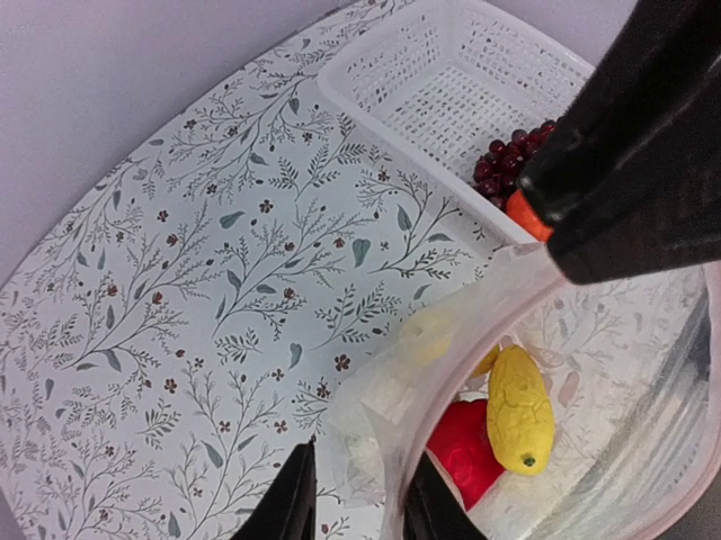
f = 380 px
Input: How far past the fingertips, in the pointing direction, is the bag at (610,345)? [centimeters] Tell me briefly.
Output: Around 23.0cm to go.
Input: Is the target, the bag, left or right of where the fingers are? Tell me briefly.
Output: Pretty sure it's right.
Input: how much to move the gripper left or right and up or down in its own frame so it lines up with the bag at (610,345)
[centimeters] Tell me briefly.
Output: It's 28.6cm to the right and 15.3cm down.
